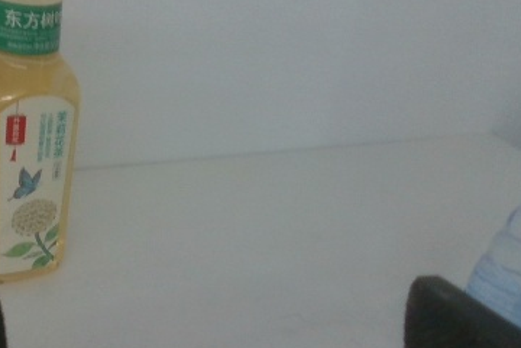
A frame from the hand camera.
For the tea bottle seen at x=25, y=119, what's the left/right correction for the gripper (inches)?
left: 3.5 inches
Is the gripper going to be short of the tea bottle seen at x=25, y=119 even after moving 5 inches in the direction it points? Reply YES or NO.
YES
